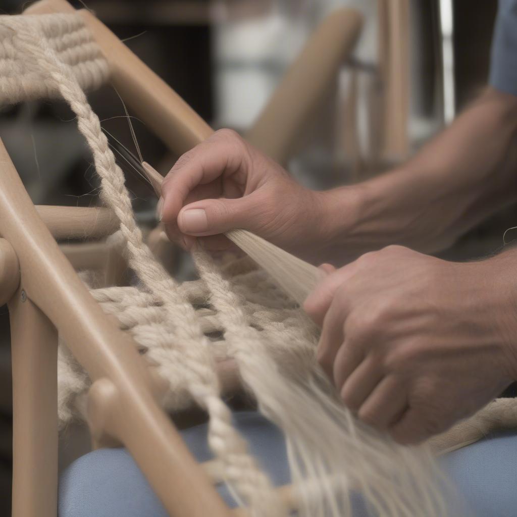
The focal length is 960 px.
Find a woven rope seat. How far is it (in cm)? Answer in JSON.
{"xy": [211, 322], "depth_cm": 84.9}
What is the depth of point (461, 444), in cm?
86.5
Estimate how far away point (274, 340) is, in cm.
83.8
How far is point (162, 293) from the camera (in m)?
0.847
